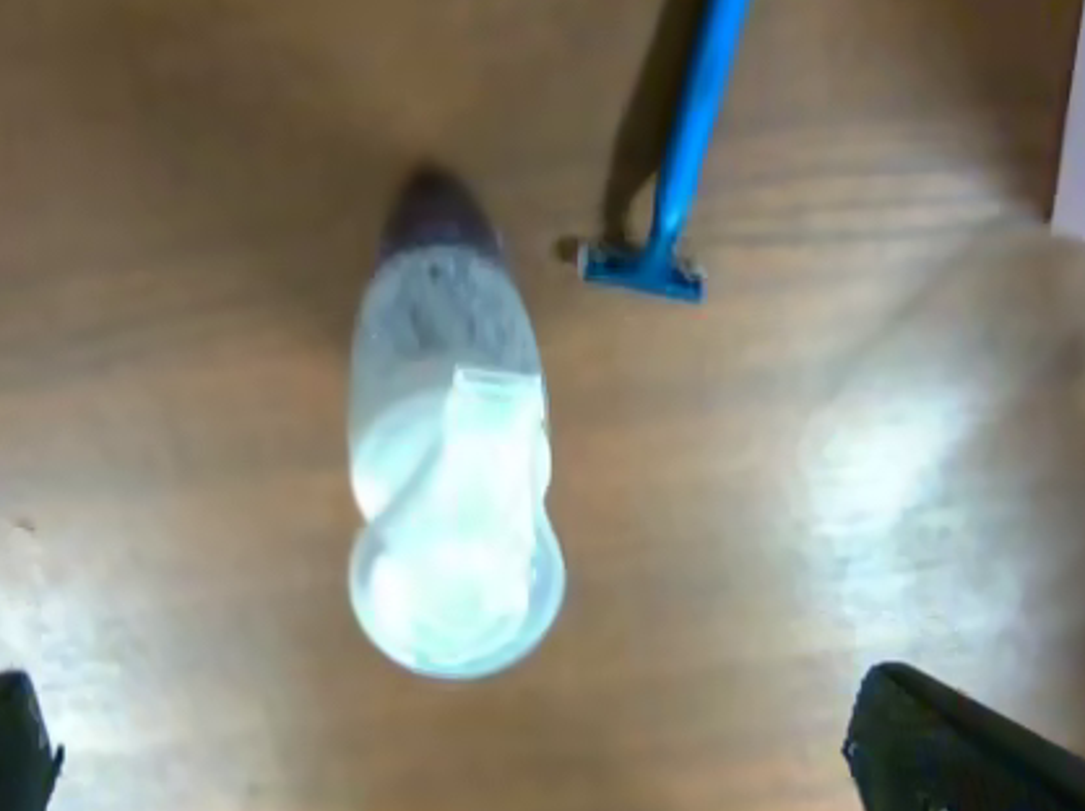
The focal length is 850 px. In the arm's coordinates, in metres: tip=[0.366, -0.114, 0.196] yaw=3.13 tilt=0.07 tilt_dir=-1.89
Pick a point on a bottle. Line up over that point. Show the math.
Bottle: at (454, 565)
Where the gripper would land: (449, 526)
Offset right in the picture ≈ 0.000 m
Offset up in the picture ≈ -0.007 m
Picture right, in the arm's axes = (cos(yaw), sin(yaw)) = (cos(3.13), sin(3.13)) = (-1.000, 0.012)
Picture up, in the arm's axes = (-sin(yaw), cos(yaw)) = (-0.012, -1.000)
Move = offset right × picture right + offset up × picture up = 0.000 × (-1.000, 0.012) + (-0.007) × (-0.012, -1.000) = (0.000, 0.007) m
Goal = tip + move = (0.366, -0.114) + (0.000, 0.007) = (0.366, -0.107) m
Distance to move = √(0.000² + 0.007²) = 0.007 m
Lined up before moving (within 0.02 m)? 0.007 < 0.02, so yes
